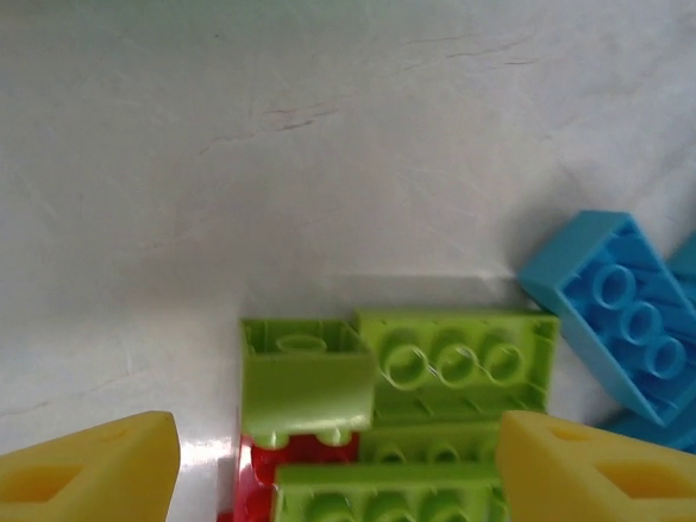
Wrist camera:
- So is the blue brick at [620, 312] further from the camera than 30 centimeters, would you say? Format: JSON
- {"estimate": false}
- How far do you reckon the small green brick at [303, 382] is from the spot at [140, 234], in centimetres? Format: JSON
- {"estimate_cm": 5.9}
- Give an estimate of the distance between the spot at [145, 498] and the blue brick at [620, 312]. (Unit: centimetres) Format: JSON
- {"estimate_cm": 13.5}
- Let me check the distance from the spot at [629, 50] to the spot at [299, 161]. (Unit: centimetres) Format: JSON
- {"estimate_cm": 11.5}
- Please identify which of the spot at [79, 290] and the spot at [145, 498] is nearest the camera. Format: JSON
- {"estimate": "spot at [145, 498]"}
